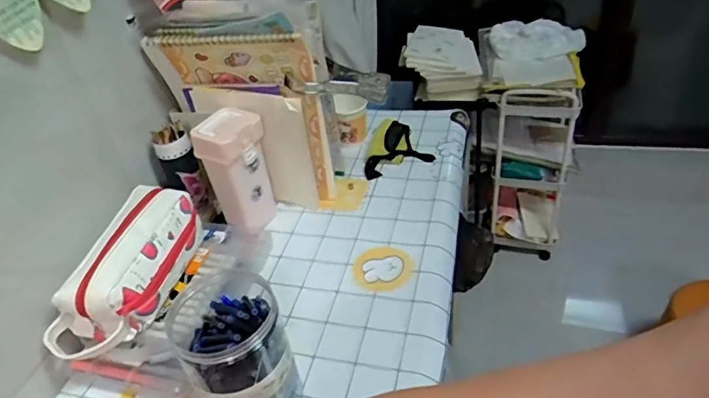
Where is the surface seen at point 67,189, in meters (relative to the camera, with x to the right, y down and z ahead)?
(-0.332, -0.011, 0.587)

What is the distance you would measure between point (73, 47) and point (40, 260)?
0.24 meters

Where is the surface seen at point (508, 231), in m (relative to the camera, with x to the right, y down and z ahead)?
(0.521, 0.111, 1.714)

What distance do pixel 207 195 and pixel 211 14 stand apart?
0.863 ft

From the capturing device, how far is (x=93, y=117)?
2.034 ft

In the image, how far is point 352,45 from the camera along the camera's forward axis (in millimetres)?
1651

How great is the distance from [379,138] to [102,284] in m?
0.51

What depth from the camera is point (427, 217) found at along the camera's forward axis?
0.76 m

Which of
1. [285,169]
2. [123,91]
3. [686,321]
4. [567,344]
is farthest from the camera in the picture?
[567,344]

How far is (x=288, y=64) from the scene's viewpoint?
0.67 meters

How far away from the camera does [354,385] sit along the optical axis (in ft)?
1.83

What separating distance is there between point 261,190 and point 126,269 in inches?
9.61

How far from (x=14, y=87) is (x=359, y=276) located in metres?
0.45

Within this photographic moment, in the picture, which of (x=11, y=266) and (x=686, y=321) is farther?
(x=11, y=266)

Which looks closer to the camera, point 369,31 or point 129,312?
point 129,312

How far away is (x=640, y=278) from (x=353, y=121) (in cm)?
136.2

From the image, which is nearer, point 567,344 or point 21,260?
point 21,260

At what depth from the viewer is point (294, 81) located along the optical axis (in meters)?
0.69

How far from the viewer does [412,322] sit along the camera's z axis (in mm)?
614

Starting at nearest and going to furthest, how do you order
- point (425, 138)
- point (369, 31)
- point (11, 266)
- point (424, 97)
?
point (11, 266), point (425, 138), point (424, 97), point (369, 31)

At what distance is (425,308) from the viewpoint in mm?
632

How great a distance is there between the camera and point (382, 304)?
25.12 inches

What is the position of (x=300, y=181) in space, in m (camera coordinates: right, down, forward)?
(-0.083, -0.027, 0.784)
